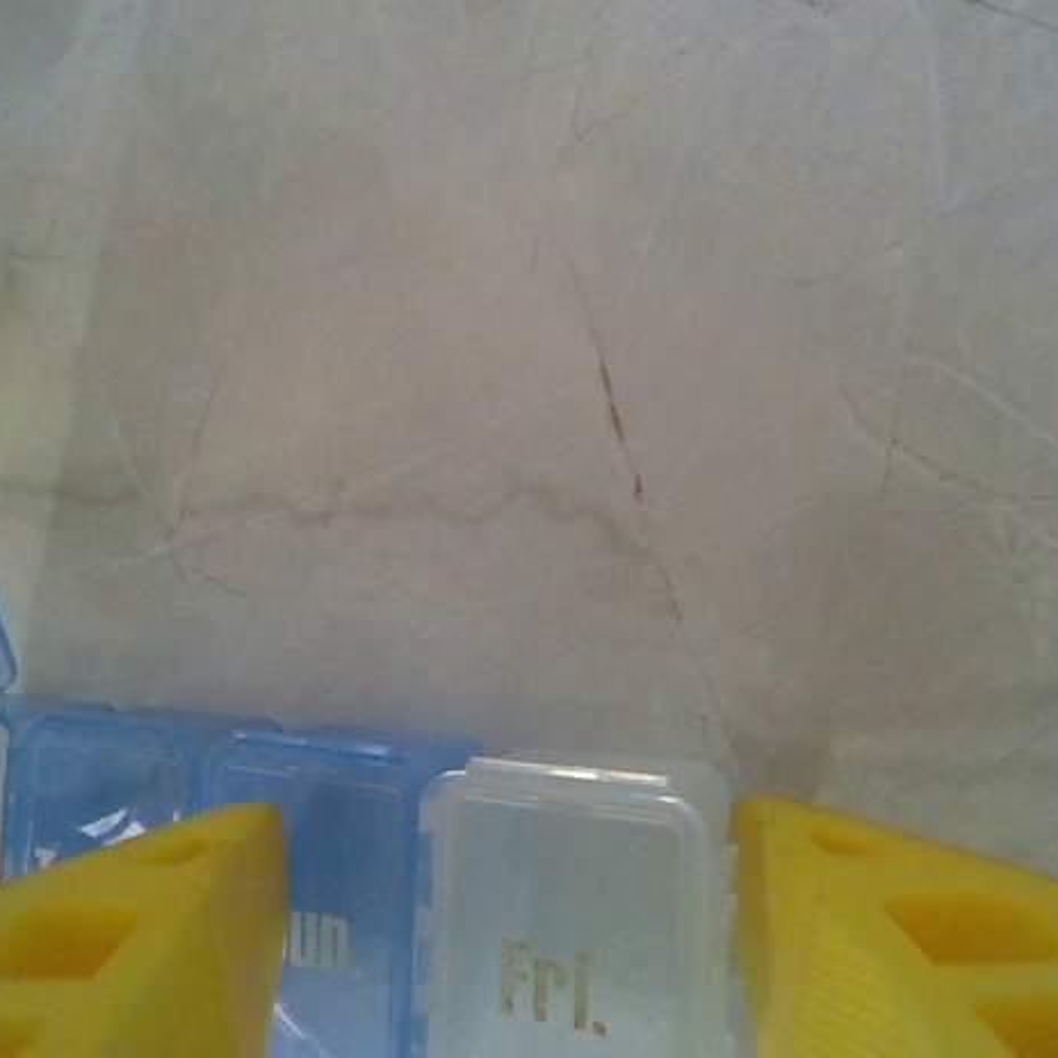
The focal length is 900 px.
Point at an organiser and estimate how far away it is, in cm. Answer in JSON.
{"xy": [575, 876], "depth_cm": 8.3}
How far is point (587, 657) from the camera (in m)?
0.11
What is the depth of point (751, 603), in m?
0.10
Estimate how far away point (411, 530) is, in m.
0.12
